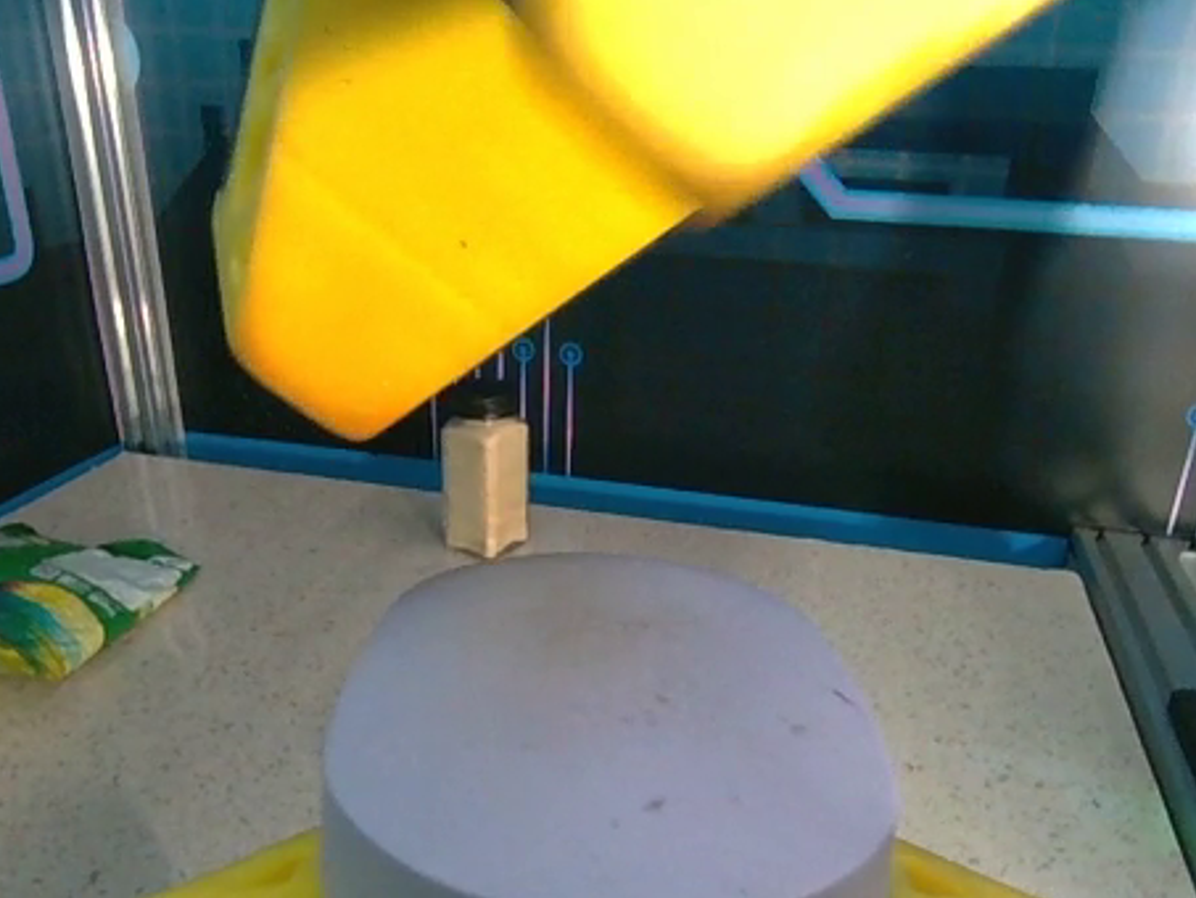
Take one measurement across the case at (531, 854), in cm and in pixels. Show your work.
Real span ≈ 3.5 cm
Opposite edges: (320, 854), (893, 854)
Span in pixels = 893 - 320 = 573 px
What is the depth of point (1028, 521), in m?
0.717
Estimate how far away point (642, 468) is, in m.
0.780
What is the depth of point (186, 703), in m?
0.502
